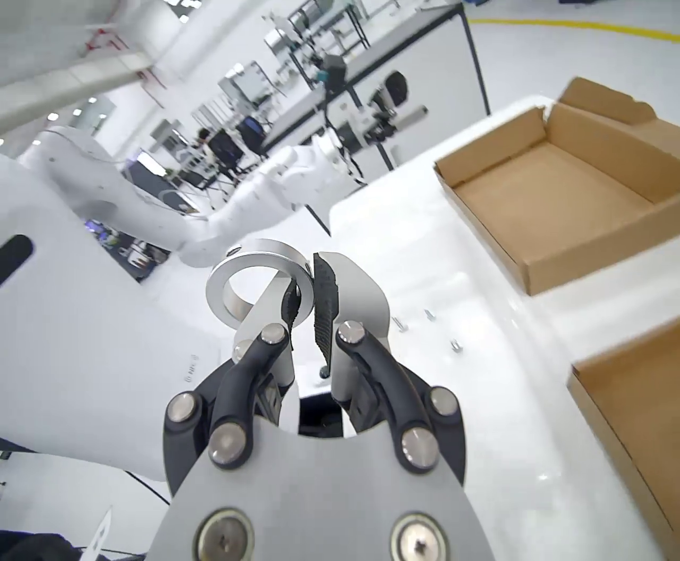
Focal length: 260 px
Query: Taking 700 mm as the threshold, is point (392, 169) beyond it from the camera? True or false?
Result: True.
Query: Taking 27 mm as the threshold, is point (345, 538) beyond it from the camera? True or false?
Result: True.
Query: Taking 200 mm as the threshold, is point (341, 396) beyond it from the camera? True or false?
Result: False.
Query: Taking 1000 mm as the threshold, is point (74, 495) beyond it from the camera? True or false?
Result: True.
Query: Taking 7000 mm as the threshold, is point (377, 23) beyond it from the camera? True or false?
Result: False.
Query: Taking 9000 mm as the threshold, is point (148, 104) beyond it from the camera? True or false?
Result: False.
